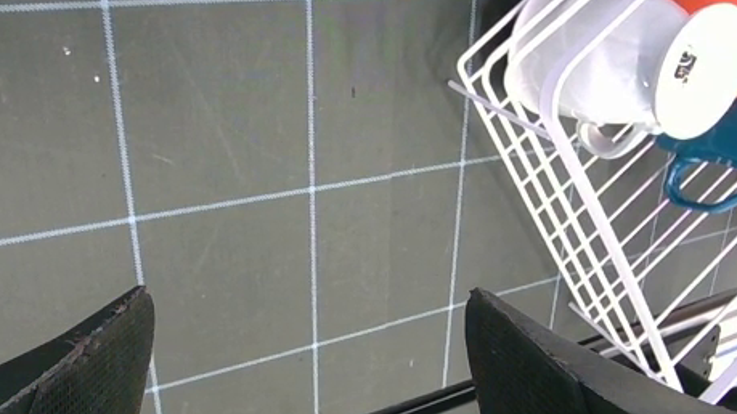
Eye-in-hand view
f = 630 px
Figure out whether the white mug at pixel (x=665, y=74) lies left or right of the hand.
Right!
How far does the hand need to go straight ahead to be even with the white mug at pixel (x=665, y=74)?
Close to 6.3 in.
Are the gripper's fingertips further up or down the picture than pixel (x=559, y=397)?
The gripper's fingertips are further up in the picture.
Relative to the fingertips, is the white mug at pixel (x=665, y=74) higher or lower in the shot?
In the shot, the white mug at pixel (x=665, y=74) appears higher than the fingertips.
